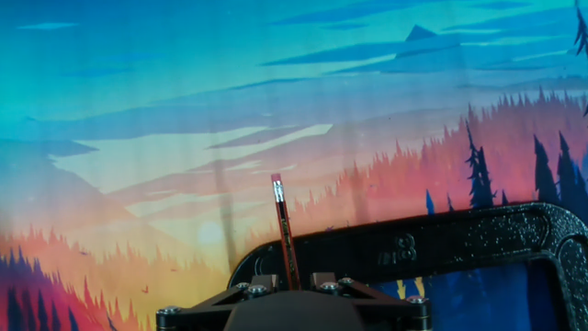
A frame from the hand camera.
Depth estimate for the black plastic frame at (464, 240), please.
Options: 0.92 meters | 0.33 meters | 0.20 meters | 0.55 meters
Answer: 0.33 meters
